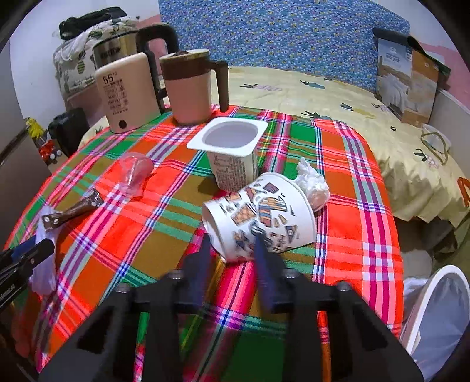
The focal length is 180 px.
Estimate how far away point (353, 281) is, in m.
0.112
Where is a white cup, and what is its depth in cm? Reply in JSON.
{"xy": [229, 141], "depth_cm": 16.6}
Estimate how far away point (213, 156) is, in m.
0.159
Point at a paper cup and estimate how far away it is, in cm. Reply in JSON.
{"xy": [271, 206], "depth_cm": 13.1}
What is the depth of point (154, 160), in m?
0.235
